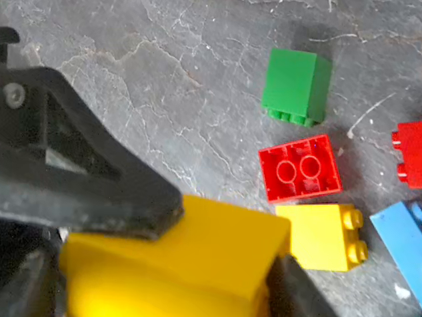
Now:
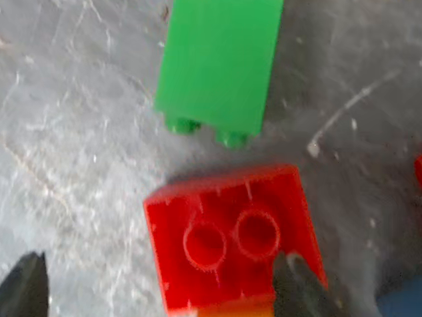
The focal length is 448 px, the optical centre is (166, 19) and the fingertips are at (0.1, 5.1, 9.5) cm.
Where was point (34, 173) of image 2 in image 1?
[212, 147]
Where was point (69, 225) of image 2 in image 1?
[229, 174]
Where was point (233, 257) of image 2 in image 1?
[299, 177]
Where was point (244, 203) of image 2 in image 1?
[305, 152]
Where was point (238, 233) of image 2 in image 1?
[301, 166]
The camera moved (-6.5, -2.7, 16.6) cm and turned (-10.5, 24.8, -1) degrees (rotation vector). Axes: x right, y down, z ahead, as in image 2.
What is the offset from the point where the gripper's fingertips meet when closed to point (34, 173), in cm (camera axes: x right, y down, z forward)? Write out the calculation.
Same point in image 1: (212, 147)
Lens distortion: small
Corrected for the turn = (212, 147) rotated by (10.5, -24.8, 1) degrees = (12, 64)
Disparity in y = 64 − 173 = -109 px
Pixels from centre = 64 − 19 = 45 px
Depth = (focal length × move down − pixels from centre × move ahead) / disparity = (448 × (-2.7) − 45 × 16.6) / (-109) = (-1209.6 − 747) / (-109) = -1956.6 / (-109) = 18.0 cm
Right of the camera ≈ -5.3 cm
Down from the camera ≈ 5.7 cm
From the fingertips = (right, down, depth) − fingertips = (-5.3, 5.7, 18.0) − (0.1, 5.1, 9.5) = (-5.4, 0.6, 8.5) cm
Would the fingertips close on that exact spot? no
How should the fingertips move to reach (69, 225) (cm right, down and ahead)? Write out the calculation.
Same point in image 1: (229, 174)
Lens distortion: small
Corrected for the turn = (229, 174) rotated by (10.5, -24.8, 1) degrees = (30, 89)
Disparity in y = 89 − 225 = -136 px
Pixels from centre = 89 − 19 = 70 px
Depth = (focal length × move down − pixels from centre × move ahead) / disparity = (448 × (-2.7) − 70 × 16.6) / (-136) = (-1209.6 − 1162) / (-136) = -2371.6 / (-136) = 17.4 cm
Right of the camera ≈ -3.7 cm
Down from the camera ≈ 7.5 cm
From the fingertips = (right, down, depth) − fingertips = (-3.7, 7.5, 17.4) − (0.1, 5.1, 9.5) = (-3.8, 2.4, 7.9) cm
Would the fingertips close on that exact spot? no
